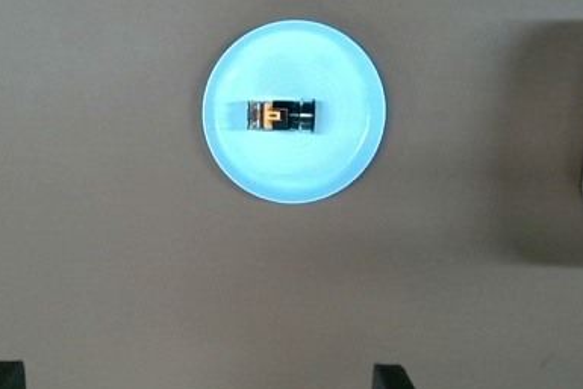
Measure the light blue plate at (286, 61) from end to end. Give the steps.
Real span ≈ 18.6 cm
Opposite edges: (294, 21), (294, 203)
Span in the image = 203 - 21 = 182 px
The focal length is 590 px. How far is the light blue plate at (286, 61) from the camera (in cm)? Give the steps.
Distance = focal length × real span / span in the image = 590 × 18.6 / 182 = 60.3 cm
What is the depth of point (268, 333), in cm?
65.3
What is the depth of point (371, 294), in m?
0.644
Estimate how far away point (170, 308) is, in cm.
65.2
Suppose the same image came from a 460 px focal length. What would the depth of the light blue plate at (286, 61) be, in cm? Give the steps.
Distance = focal length × real span / span in the image = 460 × 18.6 / 182 = 47.0 cm
